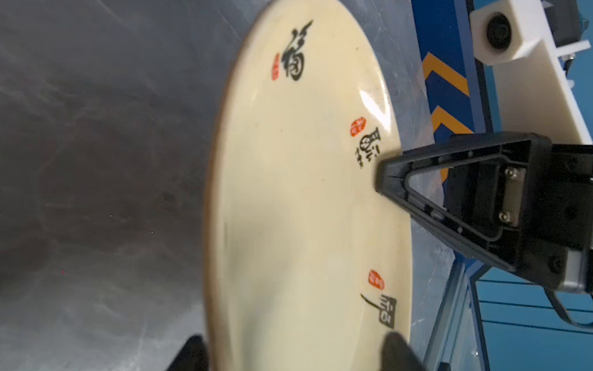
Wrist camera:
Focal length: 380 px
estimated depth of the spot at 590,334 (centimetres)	61.6
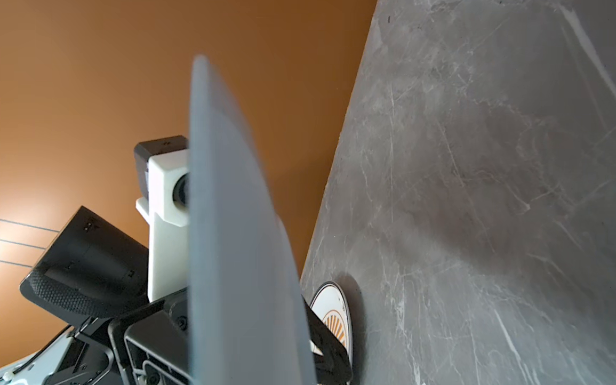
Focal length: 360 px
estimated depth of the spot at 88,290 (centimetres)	22.7
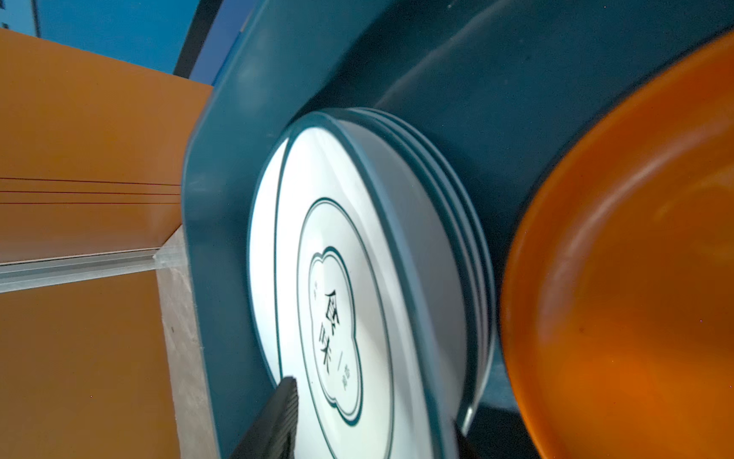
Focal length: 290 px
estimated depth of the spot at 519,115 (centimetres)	11.8
